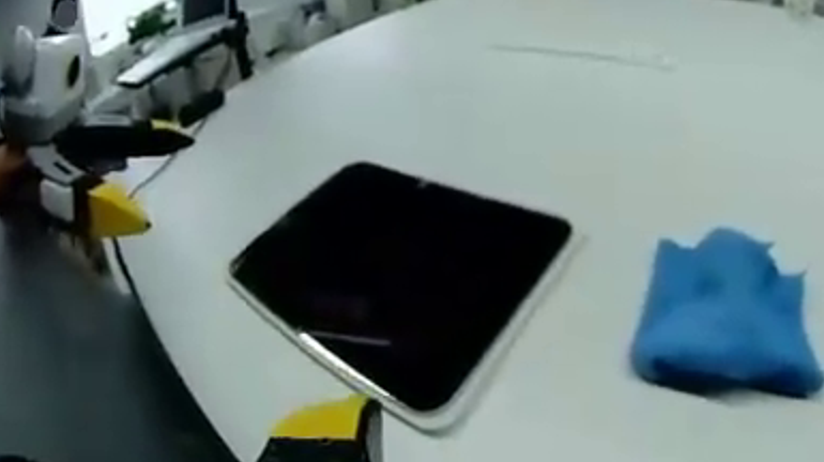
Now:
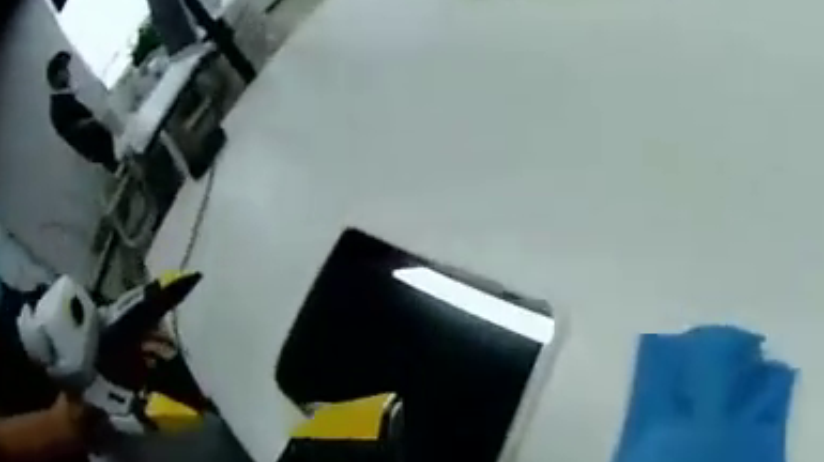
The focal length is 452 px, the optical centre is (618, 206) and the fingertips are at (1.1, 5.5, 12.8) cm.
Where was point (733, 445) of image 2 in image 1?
[761, 321]
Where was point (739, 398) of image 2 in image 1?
[763, 283]
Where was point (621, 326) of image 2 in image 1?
[637, 243]
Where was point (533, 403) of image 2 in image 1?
[547, 291]
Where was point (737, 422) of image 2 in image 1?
[762, 304]
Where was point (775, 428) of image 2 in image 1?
[794, 319]
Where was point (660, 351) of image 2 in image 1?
[679, 251]
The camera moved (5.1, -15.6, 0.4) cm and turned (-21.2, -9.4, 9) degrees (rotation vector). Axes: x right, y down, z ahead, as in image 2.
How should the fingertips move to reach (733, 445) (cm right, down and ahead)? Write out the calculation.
Same point in image 1: (761, 321)
Lens distortion: too large to triangulate
Depth by eye ≈ 19.7 cm
Right of the camera ≈ 5.7 cm
Down from the camera ≈ 11.9 cm
From the fingertips = (right, down, depth) - fingertips = (5.7, 11.9, 19.7) - (1.1, 5.5, 12.8) = (4.6, 6.4, 6.9) cm
Between the fingers? no
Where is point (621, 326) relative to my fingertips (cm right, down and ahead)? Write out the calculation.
Same point in image 1: (637, 243)
Lens distortion: small
Without the rotation = (637, 243) rotated by (21.2, 9.4, -9) degrees = (708, 61)
Disparity in y = 61 - 326 = -265 px
Pixels from centre = 61 - 206 = -145 px
Depth = (focal length × move down - pixels from centre × move ahead) / disparity = (452 × (-15.6) - (-145) × 0.4) / (-265) = (-7051.2 - (-58)) / (-265) = -6993.2 / (-265) = 26.4 cm
Right of the camera ≈ 0.2 cm
Down from the camera ≈ 7.2 cm
From the fingertips = (right, down, depth) - fingertips = (0.2, 7.2, 26.4) - (1.1, 5.5, 12.8) = (-0.9, 1.7, 13.6) cm
Between the fingers? no
